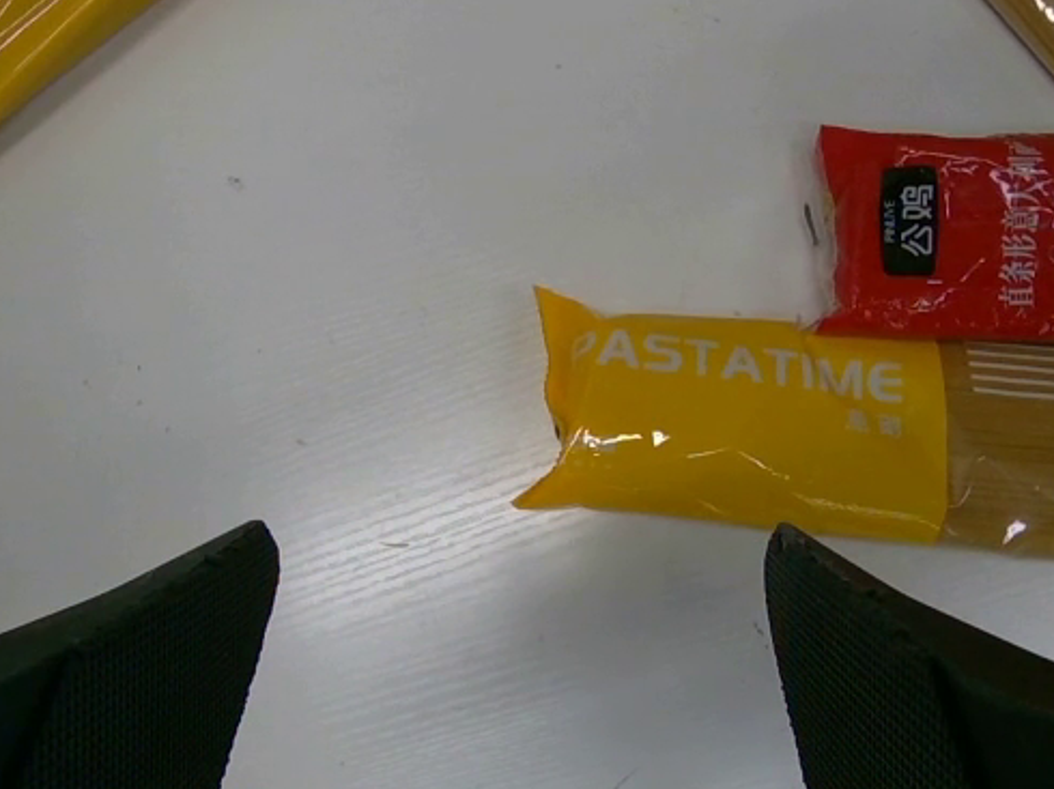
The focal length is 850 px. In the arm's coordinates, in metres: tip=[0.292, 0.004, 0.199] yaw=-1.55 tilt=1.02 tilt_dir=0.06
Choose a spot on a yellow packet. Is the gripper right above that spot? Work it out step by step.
Yellow packet: pixel (1, 3)
Going straight down, the gripper lands at: (565, 549)
Error right in the picture: about -0.223 m
Error up in the picture: about 0.214 m
Picture right, in the arm's axes = (cos(yaw), sin(yaw)) = (cos(-1.55), sin(-1.55)) = (0.021, -1.000)
Picture up, in the arm's axes = (-sin(yaw), cos(yaw)) = (1.000, 0.021)
Move = error right * picture right + error up * picture up = -0.223 * (0.021, -1.000) + 0.214 * (1.000, 0.021) = (0.209, 0.227) m
Goal = tip + move = (0.292, 0.004) + (0.209, 0.227) = (0.501, 0.231) m
Distance to move = sqrt(0.209^2 + 0.227^2) = 0.309 m
Lined up (within 0.02 m)? 0.309 >= 0.02, so no
